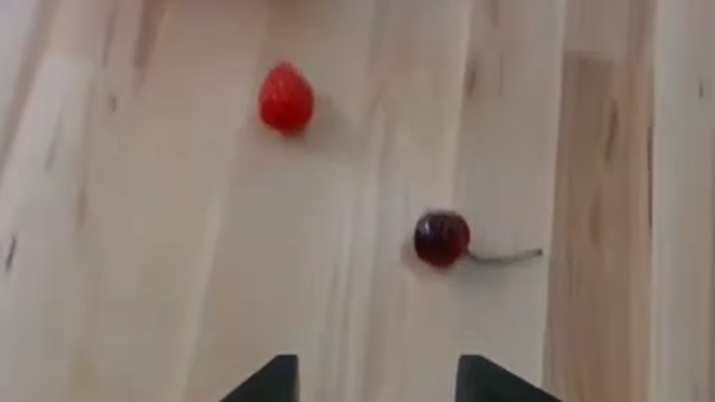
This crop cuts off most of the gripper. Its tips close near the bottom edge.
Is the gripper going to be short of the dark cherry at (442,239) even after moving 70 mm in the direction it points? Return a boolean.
True
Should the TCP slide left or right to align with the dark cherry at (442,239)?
Right
